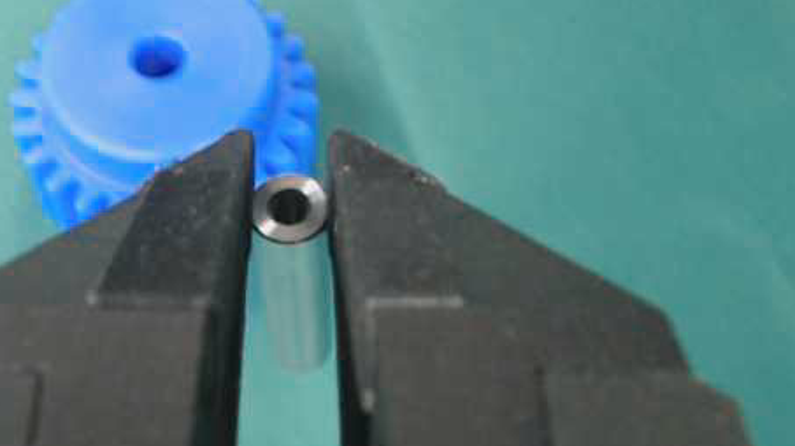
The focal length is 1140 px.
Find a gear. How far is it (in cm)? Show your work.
Location: (160, 62)
Opposite edges: (15, 118), (304, 53)
Size in the image = sqrt((304 - 15)^2 + (118 - 53)^2) = 296 px
Actual size: about 7.8 cm
Distance from the camera = focal length * actual size / size in the image = 1140 * 7.8 / 296 = 30.0 cm
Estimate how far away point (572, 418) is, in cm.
8.0
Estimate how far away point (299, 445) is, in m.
0.273
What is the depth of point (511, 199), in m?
0.310
